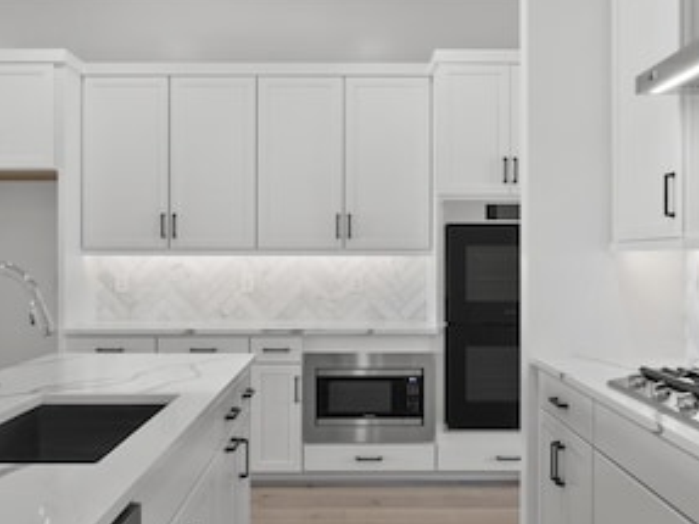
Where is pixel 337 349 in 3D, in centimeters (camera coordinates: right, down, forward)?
(-7, 50, 487)

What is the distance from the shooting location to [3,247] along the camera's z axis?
5.49m

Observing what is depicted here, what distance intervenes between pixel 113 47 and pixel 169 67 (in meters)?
0.61

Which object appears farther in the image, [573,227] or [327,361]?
[327,361]

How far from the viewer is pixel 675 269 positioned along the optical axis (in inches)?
137

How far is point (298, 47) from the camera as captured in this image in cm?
550

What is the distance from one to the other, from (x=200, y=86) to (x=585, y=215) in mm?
2609

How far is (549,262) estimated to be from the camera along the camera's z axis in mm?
3447

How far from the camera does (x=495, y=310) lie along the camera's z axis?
15.8 feet

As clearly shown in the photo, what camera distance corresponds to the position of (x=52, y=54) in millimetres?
4893

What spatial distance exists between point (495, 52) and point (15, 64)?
2.76 metres

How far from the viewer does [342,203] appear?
5076 mm

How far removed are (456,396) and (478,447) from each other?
0.32 metres

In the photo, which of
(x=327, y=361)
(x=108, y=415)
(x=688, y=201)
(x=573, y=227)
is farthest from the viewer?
(x=327, y=361)

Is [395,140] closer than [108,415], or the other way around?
[108,415]

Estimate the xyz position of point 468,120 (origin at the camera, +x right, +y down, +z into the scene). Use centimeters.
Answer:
(69, -81, 494)

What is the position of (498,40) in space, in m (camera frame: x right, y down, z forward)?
(0.95, -1.42, 5.48)

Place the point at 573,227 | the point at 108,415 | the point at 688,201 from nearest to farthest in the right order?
the point at 108,415
the point at 688,201
the point at 573,227

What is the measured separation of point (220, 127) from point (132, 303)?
4.15 ft

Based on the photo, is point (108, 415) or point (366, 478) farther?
point (366, 478)

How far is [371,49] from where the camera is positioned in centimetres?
548

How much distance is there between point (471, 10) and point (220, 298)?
243 cm

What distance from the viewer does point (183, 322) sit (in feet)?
17.3
